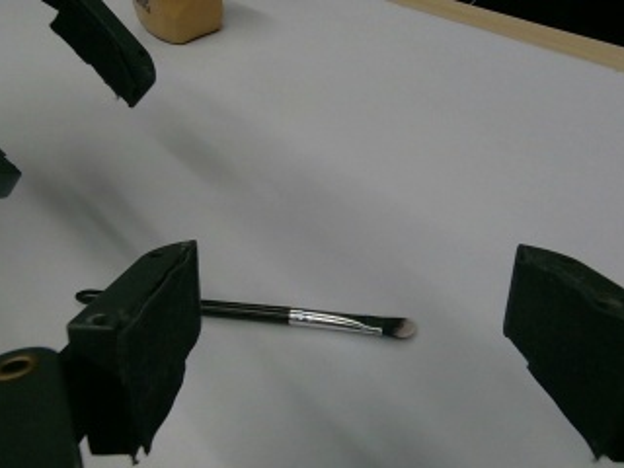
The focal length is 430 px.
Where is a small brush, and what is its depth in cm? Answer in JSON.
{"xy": [396, 326], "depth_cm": 18.5}
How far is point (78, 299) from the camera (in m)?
0.201
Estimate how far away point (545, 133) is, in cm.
27.7
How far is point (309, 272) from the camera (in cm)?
20.9
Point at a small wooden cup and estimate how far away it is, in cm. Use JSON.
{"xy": [178, 20], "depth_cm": 35.8}
